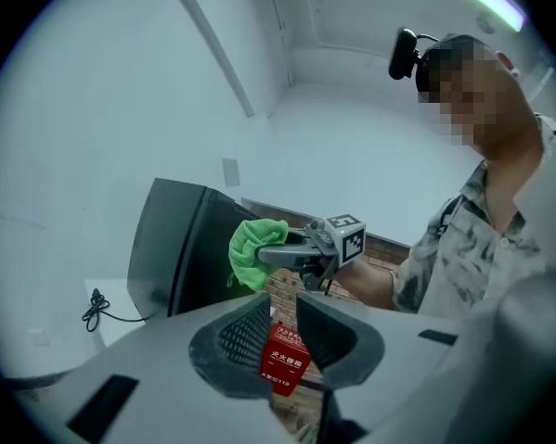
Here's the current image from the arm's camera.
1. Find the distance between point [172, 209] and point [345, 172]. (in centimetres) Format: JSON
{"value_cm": 109.7}
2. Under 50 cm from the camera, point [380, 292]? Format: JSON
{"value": true}
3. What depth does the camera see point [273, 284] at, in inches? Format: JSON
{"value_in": 42.0}
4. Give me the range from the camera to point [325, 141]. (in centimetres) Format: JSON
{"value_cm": 108.3}
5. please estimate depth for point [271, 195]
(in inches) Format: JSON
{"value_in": 42.8}
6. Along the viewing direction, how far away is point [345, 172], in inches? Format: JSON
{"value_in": 38.7}
